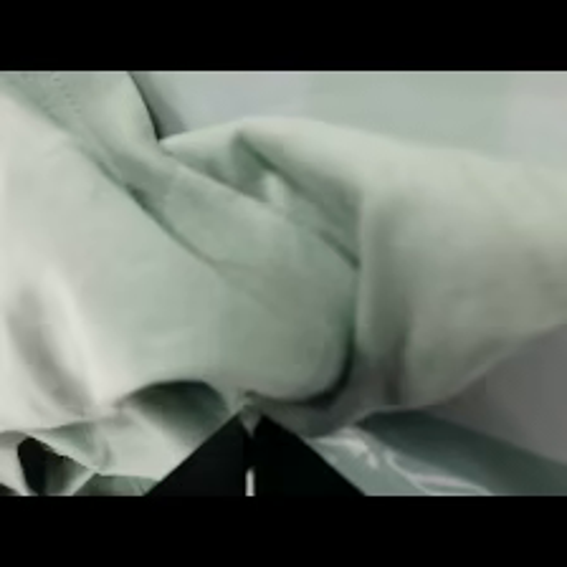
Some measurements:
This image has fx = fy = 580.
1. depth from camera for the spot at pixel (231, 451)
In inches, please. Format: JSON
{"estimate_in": 6.2}
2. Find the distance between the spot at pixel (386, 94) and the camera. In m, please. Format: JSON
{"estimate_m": 0.106}
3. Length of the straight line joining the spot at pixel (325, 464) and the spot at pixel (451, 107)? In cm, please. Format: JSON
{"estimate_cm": 9.0}
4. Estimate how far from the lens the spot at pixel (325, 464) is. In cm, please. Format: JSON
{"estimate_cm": 14.9}
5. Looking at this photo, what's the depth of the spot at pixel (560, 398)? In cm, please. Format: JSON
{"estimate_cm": 10.8}
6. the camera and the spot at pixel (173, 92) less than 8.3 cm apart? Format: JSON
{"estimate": false}
